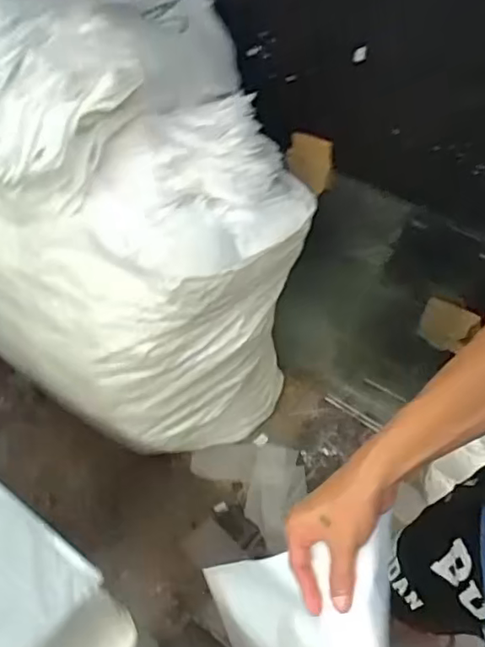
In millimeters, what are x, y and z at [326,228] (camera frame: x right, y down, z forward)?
(213, -233, 1640)

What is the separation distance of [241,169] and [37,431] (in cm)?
90.7

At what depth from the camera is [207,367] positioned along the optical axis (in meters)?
1.301

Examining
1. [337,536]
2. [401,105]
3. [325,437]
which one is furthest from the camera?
[325,437]

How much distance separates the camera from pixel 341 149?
134.0cm

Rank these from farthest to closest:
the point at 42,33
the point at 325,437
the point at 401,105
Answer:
1. the point at 325,437
2. the point at 401,105
3. the point at 42,33

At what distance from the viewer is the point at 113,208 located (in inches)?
47.77

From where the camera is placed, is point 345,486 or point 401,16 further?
point 401,16

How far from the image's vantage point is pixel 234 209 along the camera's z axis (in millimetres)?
1254

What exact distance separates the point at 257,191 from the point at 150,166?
0.220 metres

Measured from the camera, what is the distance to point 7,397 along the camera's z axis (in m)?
1.631

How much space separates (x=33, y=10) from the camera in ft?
4.840

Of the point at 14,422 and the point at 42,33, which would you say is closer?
the point at 42,33

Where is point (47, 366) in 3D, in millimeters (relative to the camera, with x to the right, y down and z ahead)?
(-405, 95, 1209)

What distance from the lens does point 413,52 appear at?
1.146 meters

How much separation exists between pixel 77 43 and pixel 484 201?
800 mm

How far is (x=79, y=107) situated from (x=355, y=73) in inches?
20.52

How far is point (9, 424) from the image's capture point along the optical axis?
63.35 inches

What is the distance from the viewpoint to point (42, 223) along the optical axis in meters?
1.189

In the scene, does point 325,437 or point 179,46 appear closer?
point 179,46

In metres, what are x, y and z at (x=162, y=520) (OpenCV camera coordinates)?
(-0.193, 0.475, 1.348)

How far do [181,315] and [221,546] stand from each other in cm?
56.3

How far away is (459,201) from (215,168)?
48.1cm
